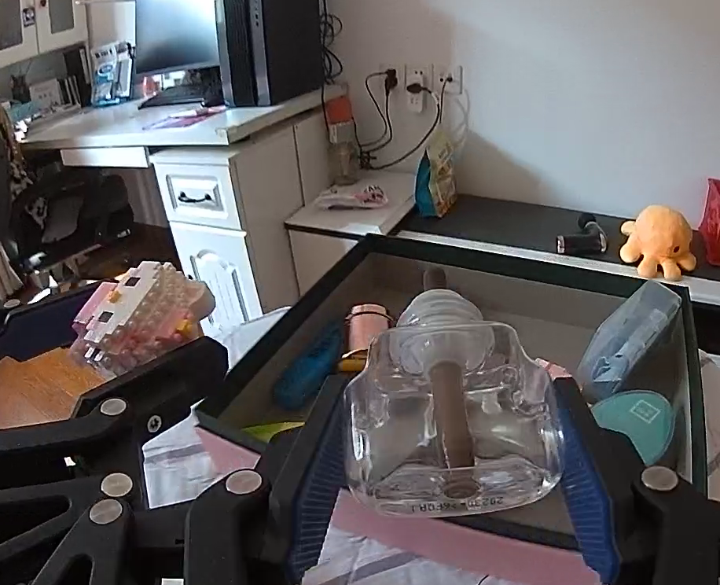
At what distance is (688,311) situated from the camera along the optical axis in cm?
29.5

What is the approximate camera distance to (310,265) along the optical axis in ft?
4.351

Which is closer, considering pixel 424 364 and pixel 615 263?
pixel 424 364

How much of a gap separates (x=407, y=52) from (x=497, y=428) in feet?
4.502

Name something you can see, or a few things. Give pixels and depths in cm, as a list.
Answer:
- bottle (457, 430): 9.9 cm

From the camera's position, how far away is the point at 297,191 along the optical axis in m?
1.310

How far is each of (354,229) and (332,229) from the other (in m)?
0.063

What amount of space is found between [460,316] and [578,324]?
11.62 inches

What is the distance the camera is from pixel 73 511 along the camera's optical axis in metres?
0.077

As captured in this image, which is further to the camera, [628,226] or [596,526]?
[628,226]

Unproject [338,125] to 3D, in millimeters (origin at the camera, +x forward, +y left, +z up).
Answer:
(1345, 73, 478)

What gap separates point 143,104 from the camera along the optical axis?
155.9 cm

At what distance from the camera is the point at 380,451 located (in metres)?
0.102

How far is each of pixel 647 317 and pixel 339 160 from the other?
48.01 inches

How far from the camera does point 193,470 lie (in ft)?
0.968

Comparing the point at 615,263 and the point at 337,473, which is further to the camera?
the point at 615,263

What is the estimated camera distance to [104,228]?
1594 millimetres

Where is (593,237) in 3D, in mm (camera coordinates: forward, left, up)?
(1032, -539, 126)
